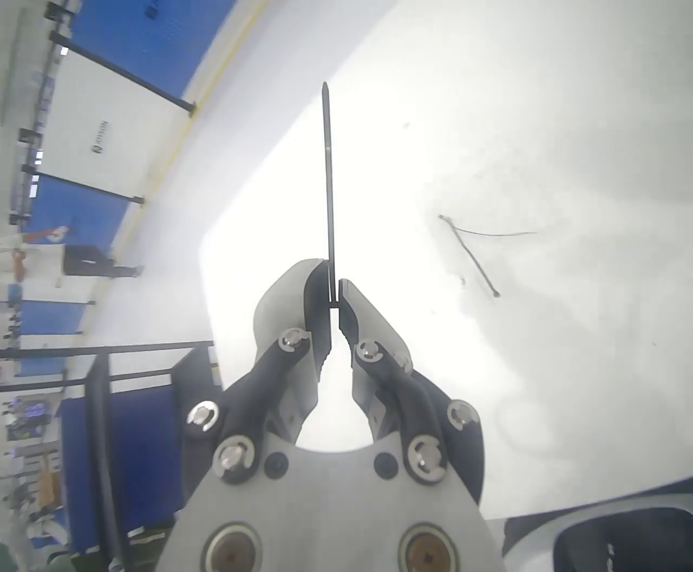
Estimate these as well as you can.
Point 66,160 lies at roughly 251.4 centimetres from the camera.
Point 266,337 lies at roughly 9.7 centimetres from the camera.
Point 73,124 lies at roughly 224.5 centimetres from the camera.
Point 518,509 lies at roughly 21.5 centimetres from the camera.
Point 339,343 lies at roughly 35.2 centimetres from the camera.
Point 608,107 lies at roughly 19.9 centimetres from the camera.
